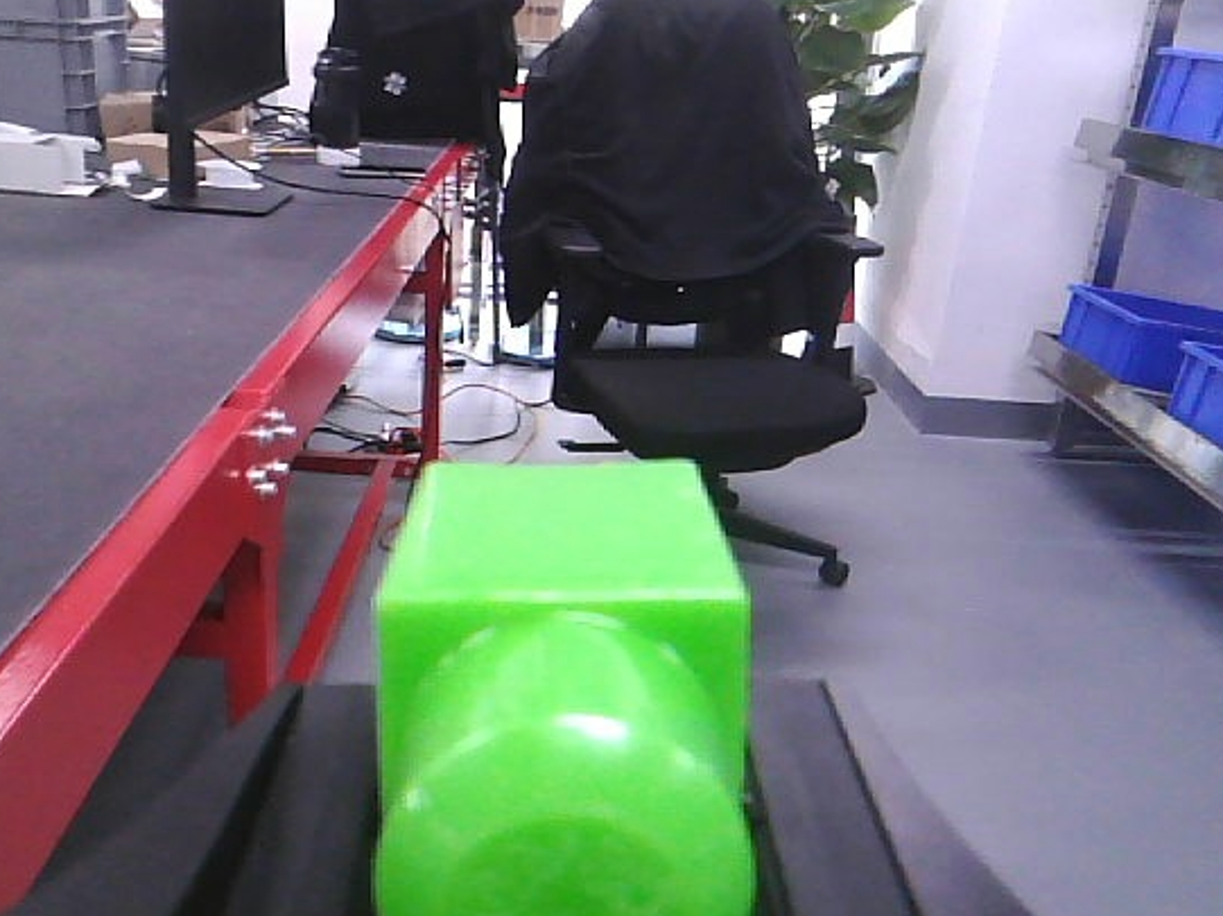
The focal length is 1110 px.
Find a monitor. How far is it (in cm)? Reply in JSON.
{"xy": [215, 46], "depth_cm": 159.7}
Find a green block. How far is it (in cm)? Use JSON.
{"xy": [561, 690], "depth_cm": 8.2}
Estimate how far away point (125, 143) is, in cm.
198.3
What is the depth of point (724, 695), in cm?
9.1
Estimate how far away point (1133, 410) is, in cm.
243.9
